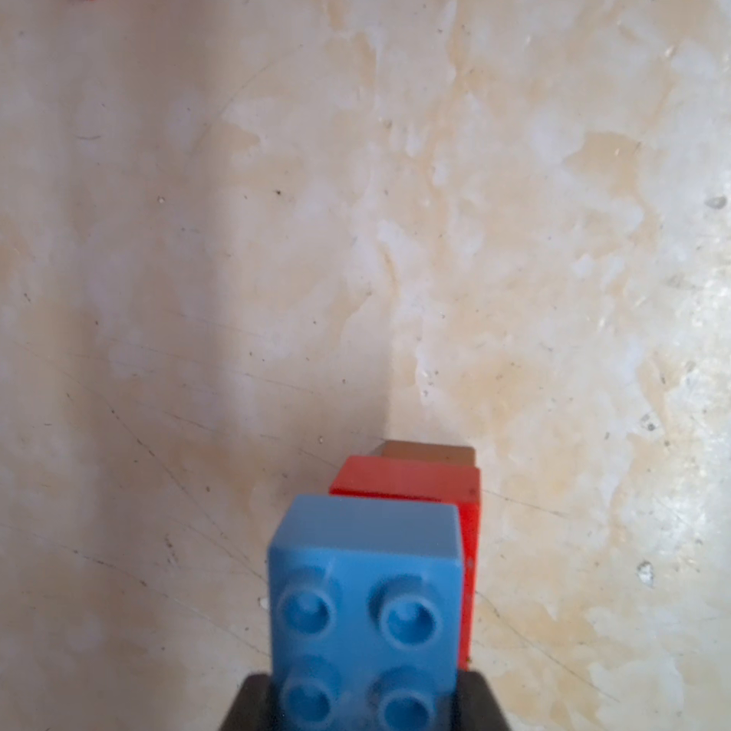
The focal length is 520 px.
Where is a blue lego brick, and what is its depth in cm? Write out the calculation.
Position in the image: (364, 556)
Opposite edges: (277, 684), (454, 684)
Apparent size = 454 - 277 = 177 px
Real size ≈ 2.8 cm
Distance from the camera = focal length · real size / apparent size = 520 · 2.8 / 177 = 8.2 cm
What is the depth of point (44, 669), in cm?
24.9
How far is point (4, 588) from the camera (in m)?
0.242
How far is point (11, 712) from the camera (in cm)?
26.2
